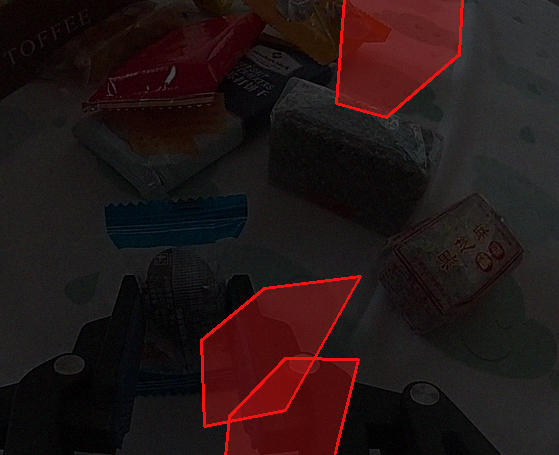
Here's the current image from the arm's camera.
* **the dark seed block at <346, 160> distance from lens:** 135 millimetres.
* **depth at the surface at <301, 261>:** 145 millimetres.
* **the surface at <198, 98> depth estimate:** 137 millimetres.
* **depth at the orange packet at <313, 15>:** 192 millimetres.
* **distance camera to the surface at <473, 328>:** 135 millimetres.
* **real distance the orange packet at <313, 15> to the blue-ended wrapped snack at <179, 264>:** 154 millimetres.
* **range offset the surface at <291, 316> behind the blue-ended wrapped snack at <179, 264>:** 23 millimetres.
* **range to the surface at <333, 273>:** 144 millimetres.
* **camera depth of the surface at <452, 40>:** 254 millimetres.
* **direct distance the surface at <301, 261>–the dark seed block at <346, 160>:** 39 millimetres.
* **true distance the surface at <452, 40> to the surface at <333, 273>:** 214 millimetres.
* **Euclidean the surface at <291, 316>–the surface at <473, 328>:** 70 millimetres.
